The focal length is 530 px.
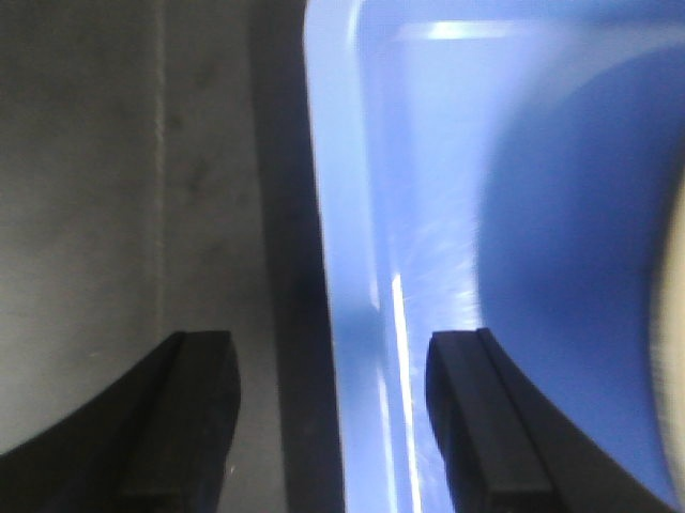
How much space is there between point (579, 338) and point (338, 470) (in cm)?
9.5

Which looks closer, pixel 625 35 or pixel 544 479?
pixel 544 479

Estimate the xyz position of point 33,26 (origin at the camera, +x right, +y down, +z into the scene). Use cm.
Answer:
(-9.4, -6.7, 16.9)

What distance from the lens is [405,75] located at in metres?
0.183

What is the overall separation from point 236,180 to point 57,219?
0.187 feet

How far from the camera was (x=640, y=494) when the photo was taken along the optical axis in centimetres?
6.6

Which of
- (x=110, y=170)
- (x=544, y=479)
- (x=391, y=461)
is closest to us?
(x=544, y=479)

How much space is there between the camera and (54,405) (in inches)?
6.59

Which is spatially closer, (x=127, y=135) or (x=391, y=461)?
(x=391, y=461)

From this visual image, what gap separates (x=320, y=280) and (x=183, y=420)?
0.097m

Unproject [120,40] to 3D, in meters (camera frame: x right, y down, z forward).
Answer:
(-0.068, -0.064, 0.172)

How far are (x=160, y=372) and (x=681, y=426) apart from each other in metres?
0.137

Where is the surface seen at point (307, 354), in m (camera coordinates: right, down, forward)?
(-0.008, 0.039, 0.175)

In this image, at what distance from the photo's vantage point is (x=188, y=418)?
8.2cm

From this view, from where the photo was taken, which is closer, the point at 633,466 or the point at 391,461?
the point at 391,461

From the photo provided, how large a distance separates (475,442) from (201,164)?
12.8 cm

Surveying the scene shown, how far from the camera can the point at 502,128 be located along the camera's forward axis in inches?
7.26

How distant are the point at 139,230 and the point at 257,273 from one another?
4.0 cm

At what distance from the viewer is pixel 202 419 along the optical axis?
0.081 m

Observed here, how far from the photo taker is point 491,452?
0.239 ft

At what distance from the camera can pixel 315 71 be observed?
135mm

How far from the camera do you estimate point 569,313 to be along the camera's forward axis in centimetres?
18.6

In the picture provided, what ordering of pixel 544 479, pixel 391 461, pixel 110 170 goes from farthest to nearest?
pixel 110 170
pixel 391 461
pixel 544 479
